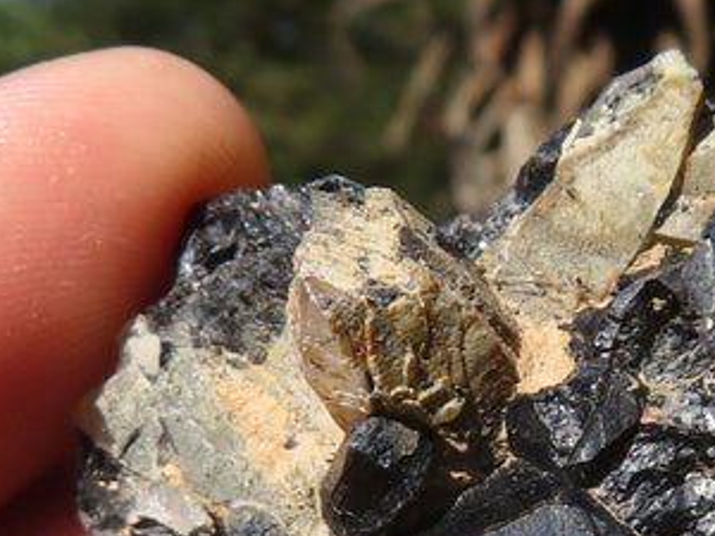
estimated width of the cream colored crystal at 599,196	0.6 centimeters
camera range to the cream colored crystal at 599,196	10.5 centimeters
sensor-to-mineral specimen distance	9.8 centimeters
